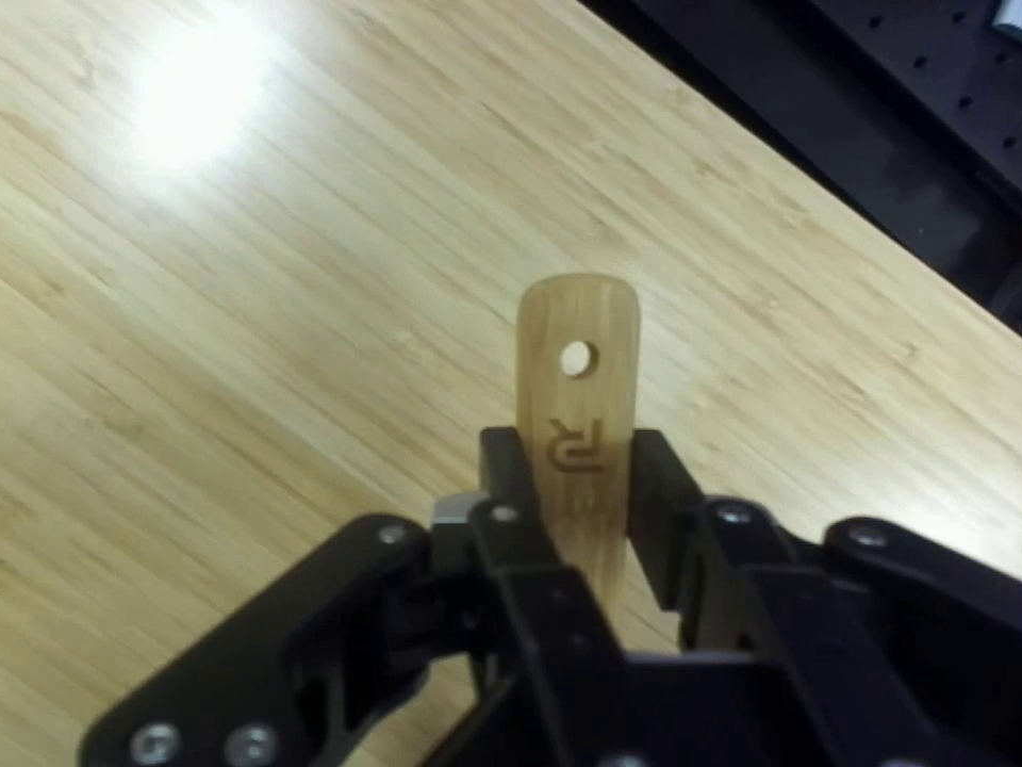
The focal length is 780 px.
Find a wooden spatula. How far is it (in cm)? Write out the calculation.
Position in the image: (578, 310)
Edges: (523, 442), (629, 447)
Size in the image = sqrt((629 - 523)^2 + (447 - 442)^2) = 106 px
Physical size ≈ 2.2 cm
Depth = focal length * physical size / size in the image = 780 * 2.2 / 106 = 16.2 cm
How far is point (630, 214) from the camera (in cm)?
23.7
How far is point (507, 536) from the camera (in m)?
0.120
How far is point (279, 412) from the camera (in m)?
0.226
